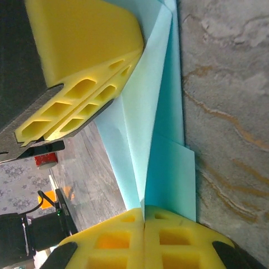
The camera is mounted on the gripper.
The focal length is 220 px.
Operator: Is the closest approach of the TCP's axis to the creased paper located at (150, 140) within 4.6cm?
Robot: Yes.
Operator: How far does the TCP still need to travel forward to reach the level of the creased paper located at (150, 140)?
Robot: ~8mm.
